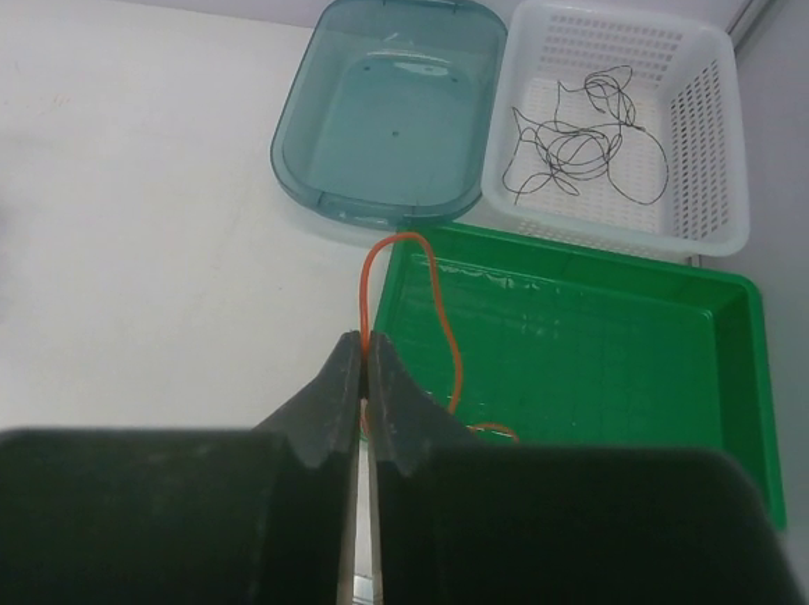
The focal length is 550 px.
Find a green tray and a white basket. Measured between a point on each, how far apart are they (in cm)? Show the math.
Green tray: at (591, 347), depth ~ 58.3 cm
White basket: at (684, 86), depth ~ 70.9 cm
Difference in the image plane ~ 37.2 cm
Depth difference = 70.9 - 58.3 = 12.6 cm
Total distance = sqrt(difference in the image plane**2 + depth difference**2) = sqrt(37.2**2 + 12.6**2) = 39.3 cm
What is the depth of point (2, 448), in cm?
3.4
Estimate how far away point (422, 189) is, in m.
0.69
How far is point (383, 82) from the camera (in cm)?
77.7
